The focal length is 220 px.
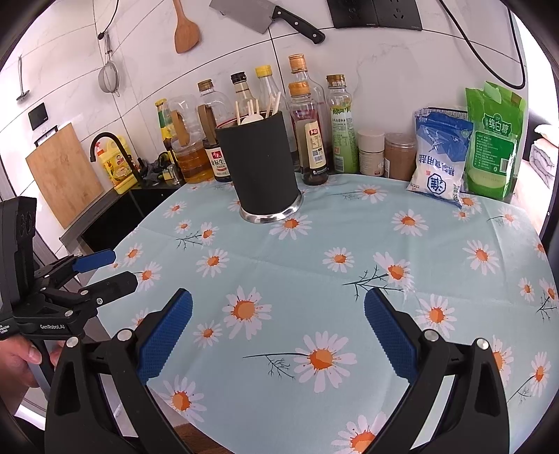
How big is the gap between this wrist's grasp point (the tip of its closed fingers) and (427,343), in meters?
0.091

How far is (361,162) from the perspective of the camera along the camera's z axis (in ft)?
1.245

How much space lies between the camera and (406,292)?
20.5 cm

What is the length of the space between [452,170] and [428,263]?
205 mm

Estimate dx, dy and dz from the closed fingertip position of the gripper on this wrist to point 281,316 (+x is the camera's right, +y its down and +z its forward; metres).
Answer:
(0.004, 0.056, 0.094)

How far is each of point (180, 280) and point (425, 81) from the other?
55.5 centimetres

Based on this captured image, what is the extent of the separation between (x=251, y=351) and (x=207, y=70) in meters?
0.608

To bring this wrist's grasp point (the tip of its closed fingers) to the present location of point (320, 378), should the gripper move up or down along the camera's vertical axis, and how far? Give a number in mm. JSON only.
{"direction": "down", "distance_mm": 99}

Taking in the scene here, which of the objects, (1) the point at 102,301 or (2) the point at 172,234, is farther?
(2) the point at 172,234

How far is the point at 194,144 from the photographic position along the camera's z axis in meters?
0.499

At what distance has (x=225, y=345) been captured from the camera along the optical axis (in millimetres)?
208

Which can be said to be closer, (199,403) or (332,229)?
(199,403)

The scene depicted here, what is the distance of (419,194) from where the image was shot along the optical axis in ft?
1.054

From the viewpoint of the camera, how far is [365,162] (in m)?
0.370

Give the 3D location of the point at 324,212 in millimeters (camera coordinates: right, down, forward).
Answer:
(77, -32, 343)

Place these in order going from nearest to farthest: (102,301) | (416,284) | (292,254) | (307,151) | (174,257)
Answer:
(102,301)
(416,284)
(292,254)
(174,257)
(307,151)

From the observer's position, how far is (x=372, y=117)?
360mm

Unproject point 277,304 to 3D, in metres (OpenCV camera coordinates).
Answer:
(0.001, 0.083, 0.236)

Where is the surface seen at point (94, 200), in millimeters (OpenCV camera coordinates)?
(-769, -133, 656)

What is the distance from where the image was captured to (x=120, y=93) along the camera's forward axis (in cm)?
57.3

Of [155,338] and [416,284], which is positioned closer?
[155,338]

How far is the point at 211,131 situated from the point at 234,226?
0.764 ft

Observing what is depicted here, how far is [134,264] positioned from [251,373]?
1.040ft

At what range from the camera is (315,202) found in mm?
369

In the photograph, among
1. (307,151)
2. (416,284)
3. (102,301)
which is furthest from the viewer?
(307,151)

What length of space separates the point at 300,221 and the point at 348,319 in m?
0.177

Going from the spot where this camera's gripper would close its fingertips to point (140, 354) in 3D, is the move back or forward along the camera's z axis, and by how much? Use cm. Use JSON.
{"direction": "back", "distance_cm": 7.2}
